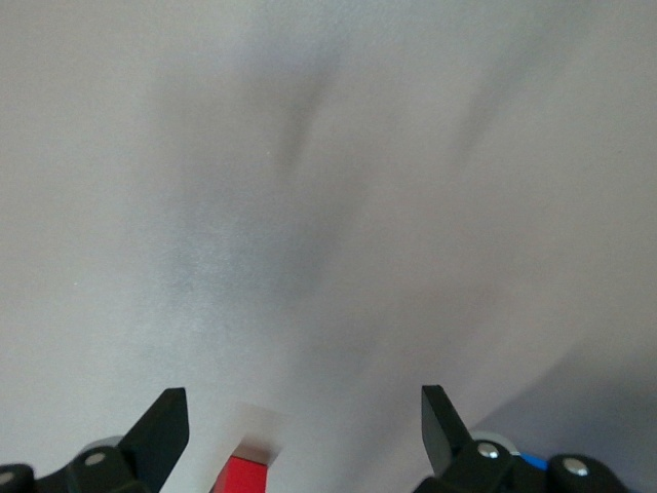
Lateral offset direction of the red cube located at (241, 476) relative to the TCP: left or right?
left
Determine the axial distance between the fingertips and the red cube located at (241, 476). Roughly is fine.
about 14 cm
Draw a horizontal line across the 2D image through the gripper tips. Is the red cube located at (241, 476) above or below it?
below
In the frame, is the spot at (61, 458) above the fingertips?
no
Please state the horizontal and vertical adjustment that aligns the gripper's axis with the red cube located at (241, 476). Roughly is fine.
6 cm left and 14 cm down
